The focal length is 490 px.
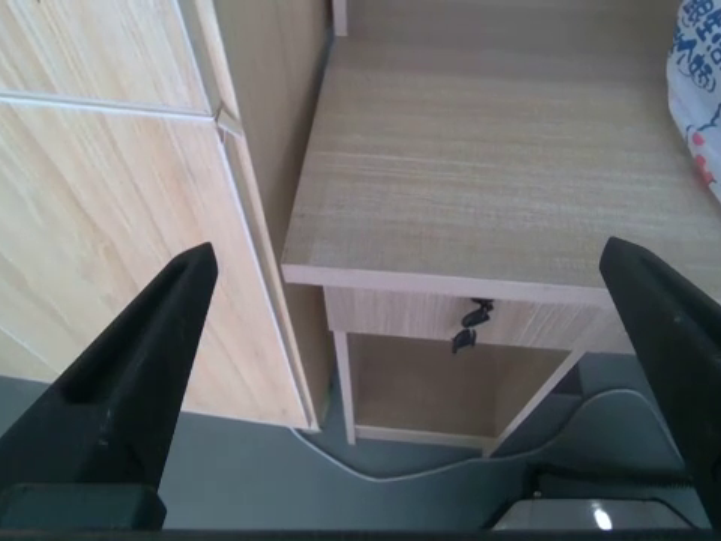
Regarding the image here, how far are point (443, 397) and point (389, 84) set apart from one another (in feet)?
1.91

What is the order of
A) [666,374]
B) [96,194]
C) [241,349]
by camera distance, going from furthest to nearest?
[241,349]
[96,194]
[666,374]

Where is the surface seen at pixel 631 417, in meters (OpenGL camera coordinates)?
(0.530, -0.288, -0.975)

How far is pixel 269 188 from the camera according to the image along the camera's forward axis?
1.389 ft

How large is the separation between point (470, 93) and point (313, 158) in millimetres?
176

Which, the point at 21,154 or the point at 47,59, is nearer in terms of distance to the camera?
the point at 47,59

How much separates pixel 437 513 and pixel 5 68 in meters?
0.89

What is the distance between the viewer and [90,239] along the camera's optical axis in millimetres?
454

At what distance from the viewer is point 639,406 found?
986 millimetres

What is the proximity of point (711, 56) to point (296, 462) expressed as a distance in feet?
2.81

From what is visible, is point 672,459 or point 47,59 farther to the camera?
point 672,459

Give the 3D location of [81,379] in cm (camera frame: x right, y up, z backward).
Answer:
(-4.8, -1.9, -8.4)

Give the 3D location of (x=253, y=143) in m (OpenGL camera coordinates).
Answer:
(-0.081, 0.093, -0.368)

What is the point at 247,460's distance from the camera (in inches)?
36.98

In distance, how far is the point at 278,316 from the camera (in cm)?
53.8

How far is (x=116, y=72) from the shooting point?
0.975 ft

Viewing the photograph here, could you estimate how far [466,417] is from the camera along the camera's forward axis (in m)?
0.88

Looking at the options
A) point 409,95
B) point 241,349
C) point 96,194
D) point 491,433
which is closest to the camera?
point 96,194

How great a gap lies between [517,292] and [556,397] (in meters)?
0.73

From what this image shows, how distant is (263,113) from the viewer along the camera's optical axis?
1.260 ft

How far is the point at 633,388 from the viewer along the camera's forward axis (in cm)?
100.9

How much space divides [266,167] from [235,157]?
0.06m
